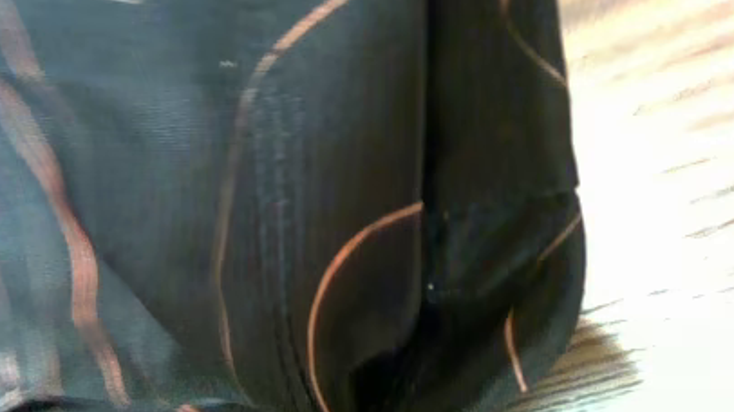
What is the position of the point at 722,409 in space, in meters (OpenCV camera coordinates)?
(0.075, 0.043, 0.122)

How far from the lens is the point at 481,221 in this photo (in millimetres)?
102

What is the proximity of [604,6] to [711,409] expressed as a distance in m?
0.090

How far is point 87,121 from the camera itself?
0.319 feet

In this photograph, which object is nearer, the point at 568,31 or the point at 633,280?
the point at 568,31

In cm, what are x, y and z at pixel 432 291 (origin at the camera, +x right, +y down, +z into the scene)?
(1.2, 1.6, 10.6)

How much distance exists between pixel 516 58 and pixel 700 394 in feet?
0.275

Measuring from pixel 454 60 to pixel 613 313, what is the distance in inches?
2.30

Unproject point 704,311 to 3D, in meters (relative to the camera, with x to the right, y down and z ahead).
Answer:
(0.064, 0.020, 0.110)

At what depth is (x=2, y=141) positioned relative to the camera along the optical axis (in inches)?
3.93

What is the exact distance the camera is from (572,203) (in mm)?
100

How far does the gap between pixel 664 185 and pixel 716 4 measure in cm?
2.9

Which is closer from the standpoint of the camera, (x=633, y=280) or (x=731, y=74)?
(x=731, y=74)

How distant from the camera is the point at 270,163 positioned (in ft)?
0.331

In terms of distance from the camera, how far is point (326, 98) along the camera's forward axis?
9.4 cm

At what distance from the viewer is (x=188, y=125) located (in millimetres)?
98

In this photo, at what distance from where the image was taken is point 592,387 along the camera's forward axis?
123 mm

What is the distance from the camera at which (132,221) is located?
0.349ft

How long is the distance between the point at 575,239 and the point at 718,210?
0.023 m

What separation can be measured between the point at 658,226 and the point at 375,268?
0.050 meters
